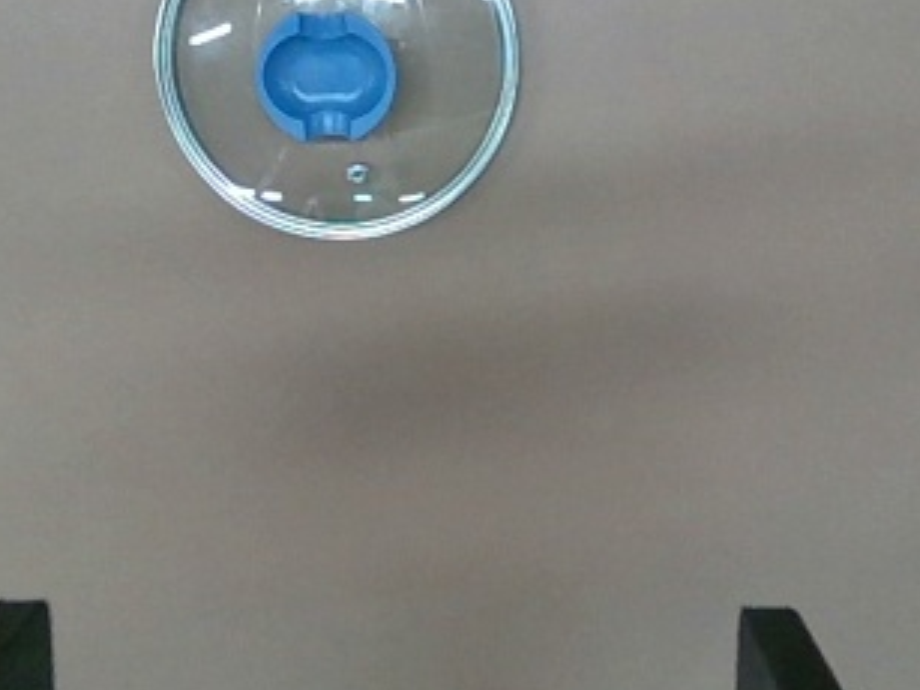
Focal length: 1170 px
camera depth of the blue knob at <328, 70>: 50.6 centimetres
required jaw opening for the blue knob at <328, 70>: 6.0 centimetres
